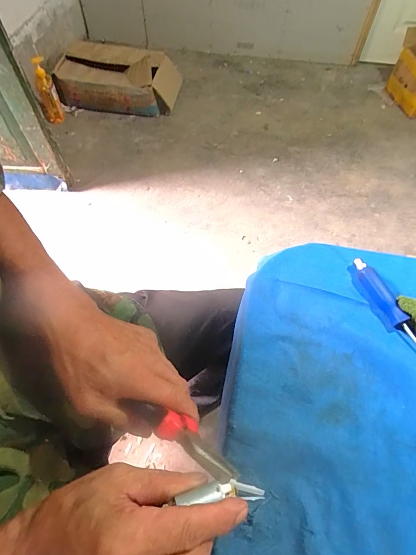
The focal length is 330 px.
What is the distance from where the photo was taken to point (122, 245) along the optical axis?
134.2cm

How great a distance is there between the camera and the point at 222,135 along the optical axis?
1638 mm

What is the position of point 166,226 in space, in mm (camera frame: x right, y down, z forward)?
(-163, -200, 1282)

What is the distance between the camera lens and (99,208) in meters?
1.330

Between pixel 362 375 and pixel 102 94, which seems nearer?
pixel 362 375

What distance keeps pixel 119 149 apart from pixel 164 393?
1.429 metres

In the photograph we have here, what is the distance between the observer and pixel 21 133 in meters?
1.108

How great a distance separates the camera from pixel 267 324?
1.245 feet

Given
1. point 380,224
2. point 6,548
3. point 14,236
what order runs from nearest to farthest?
point 6,548 → point 14,236 → point 380,224

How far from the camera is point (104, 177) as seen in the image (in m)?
1.388

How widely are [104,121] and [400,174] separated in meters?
1.372

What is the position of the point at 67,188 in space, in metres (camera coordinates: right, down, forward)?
(-0.568, -0.357, 1.312)

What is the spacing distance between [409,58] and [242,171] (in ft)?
3.282

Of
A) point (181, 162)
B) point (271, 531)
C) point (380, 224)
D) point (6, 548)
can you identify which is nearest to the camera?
point (6, 548)

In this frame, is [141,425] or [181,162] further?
[181,162]

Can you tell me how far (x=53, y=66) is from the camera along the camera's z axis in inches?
62.16

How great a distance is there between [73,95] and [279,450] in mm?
1820

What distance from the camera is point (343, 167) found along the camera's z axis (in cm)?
142.0

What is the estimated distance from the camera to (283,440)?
0.314m

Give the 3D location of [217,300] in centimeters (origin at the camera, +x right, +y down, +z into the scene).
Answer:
(1.6, 3.9, 55.3)

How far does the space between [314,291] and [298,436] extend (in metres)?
0.166

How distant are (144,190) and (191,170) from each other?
9.10 inches

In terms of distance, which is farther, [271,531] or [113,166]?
[113,166]
